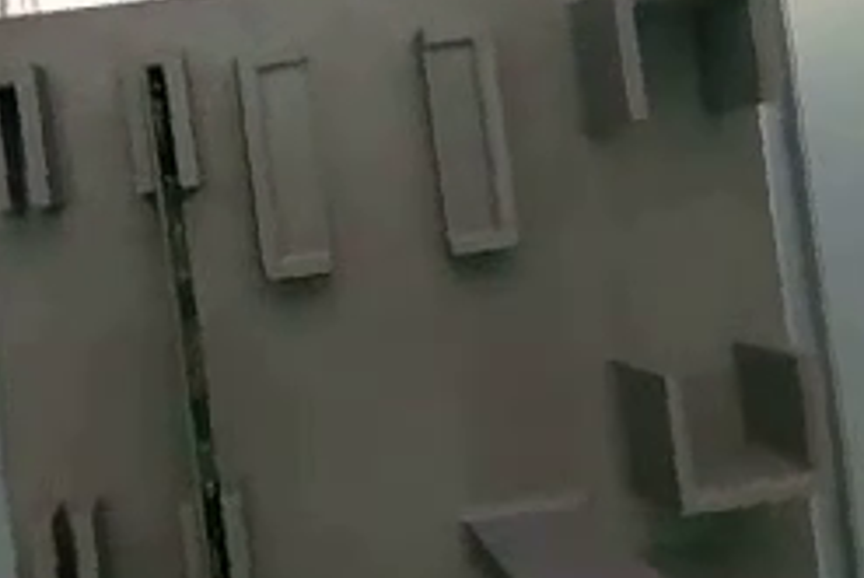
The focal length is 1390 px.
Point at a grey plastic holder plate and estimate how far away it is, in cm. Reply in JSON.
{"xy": [512, 397], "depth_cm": 35.9}
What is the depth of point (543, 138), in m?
0.362
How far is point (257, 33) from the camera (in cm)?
35.9
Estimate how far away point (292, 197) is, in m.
0.349
